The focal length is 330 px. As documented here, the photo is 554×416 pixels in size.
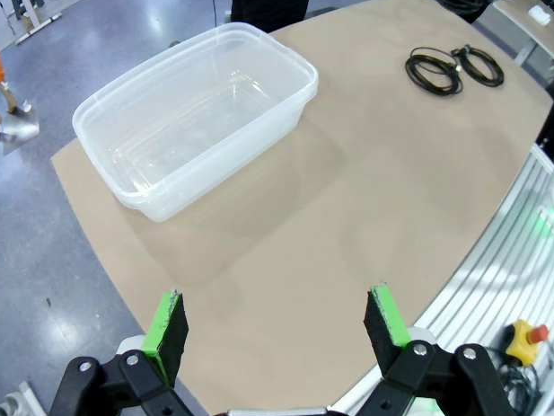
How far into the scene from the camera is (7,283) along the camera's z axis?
1.179 m

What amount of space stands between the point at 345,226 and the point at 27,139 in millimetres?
1992

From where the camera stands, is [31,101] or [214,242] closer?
[214,242]

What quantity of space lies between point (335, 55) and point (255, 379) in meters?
0.632

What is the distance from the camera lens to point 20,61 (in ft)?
6.102

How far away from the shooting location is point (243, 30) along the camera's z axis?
1.614 ft

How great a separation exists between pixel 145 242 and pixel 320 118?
0.358m

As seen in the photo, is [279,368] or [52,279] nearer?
[279,368]

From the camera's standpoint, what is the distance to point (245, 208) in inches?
18.68

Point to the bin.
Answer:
(233, 160)

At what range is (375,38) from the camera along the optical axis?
2.285ft

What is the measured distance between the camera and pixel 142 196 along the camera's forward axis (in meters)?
0.347

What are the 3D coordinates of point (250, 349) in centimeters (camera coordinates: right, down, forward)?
(-3.4, 18.2, 39.1)

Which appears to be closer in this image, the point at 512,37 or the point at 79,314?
the point at 79,314

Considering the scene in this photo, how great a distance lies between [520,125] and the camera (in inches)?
24.86

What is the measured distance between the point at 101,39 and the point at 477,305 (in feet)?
8.721

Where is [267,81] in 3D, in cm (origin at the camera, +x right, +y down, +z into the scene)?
(-1.7, -22.0, 53.8)

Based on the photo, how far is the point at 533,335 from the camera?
475mm
